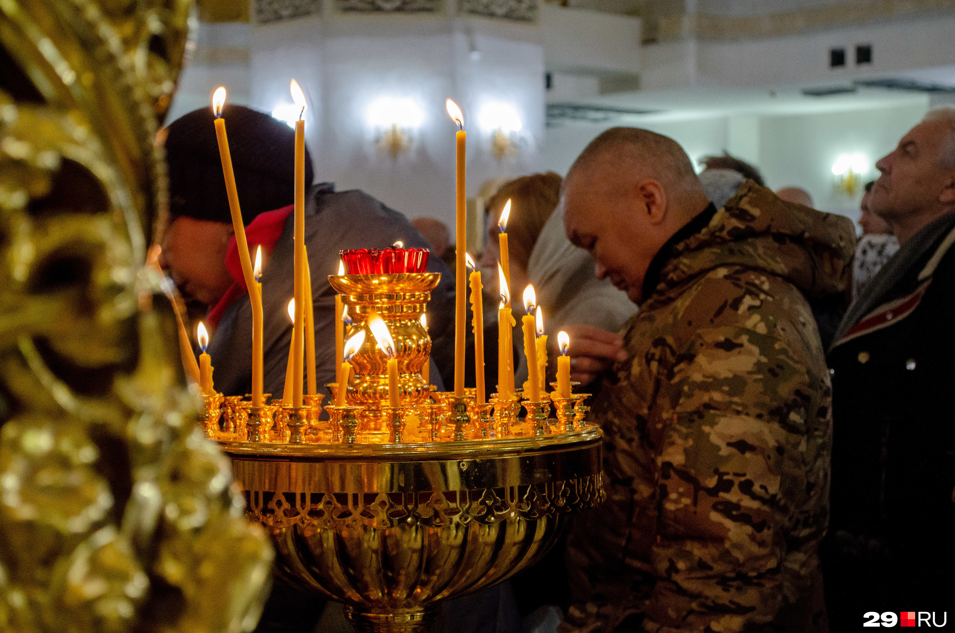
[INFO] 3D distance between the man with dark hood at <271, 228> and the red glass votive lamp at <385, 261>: 0.56 metres.
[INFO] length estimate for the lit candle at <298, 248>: 0.26 metres.
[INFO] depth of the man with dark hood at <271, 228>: 1.82 metres.
